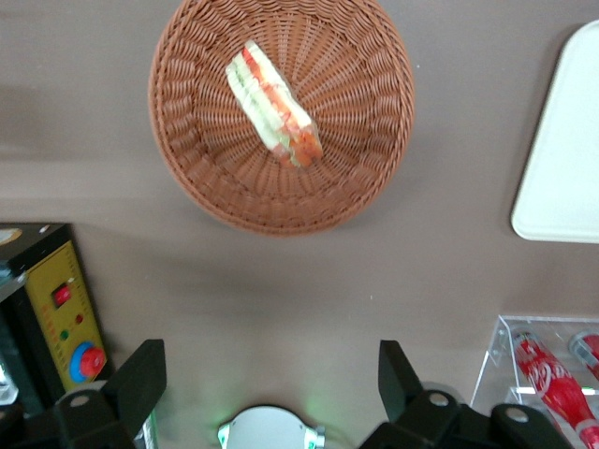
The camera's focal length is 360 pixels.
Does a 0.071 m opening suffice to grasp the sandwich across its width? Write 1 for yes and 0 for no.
1
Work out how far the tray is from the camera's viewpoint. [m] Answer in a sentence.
The image puts the tray at a depth of 0.459 m.
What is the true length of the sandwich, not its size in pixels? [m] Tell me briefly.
The estimated length of the sandwich is 0.143 m.
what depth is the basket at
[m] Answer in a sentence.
In camera coordinates, the basket has a depth of 0.441 m.
